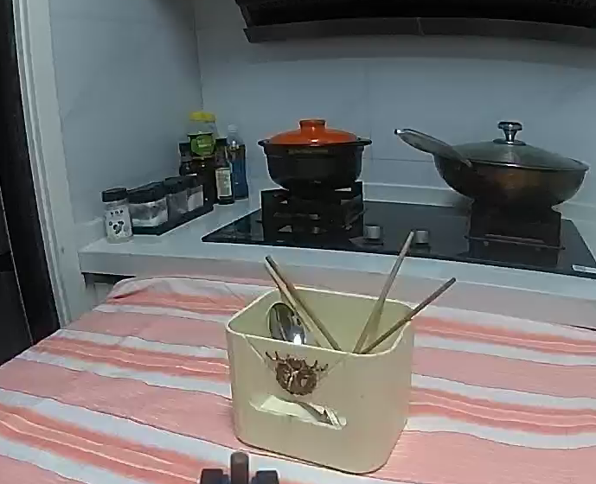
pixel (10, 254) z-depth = 40.9 inches
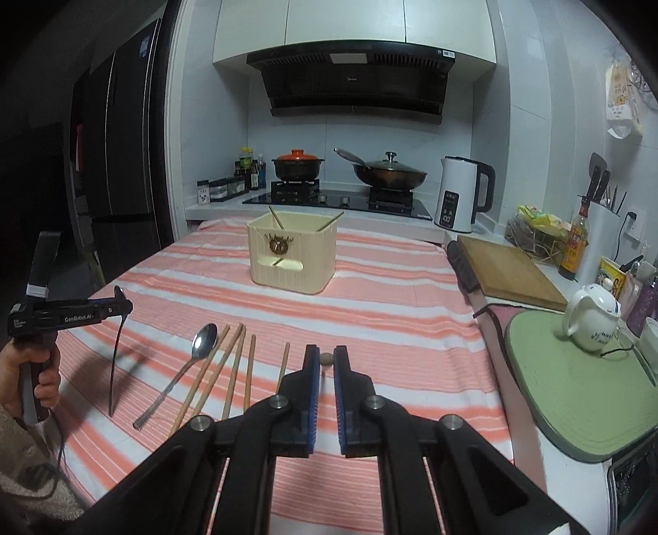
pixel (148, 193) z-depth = 35.0 inches
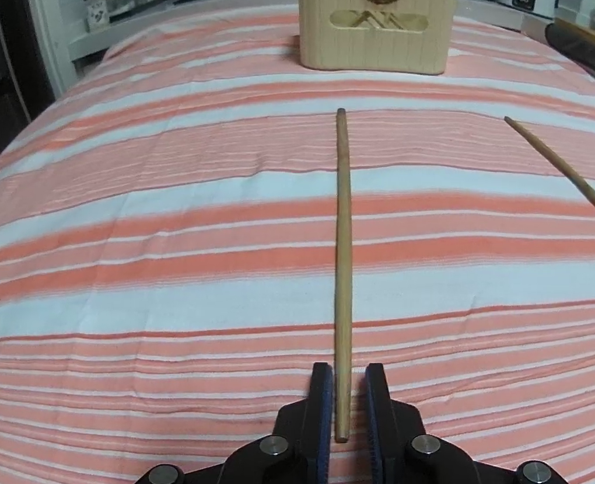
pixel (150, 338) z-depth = 5.6 inches
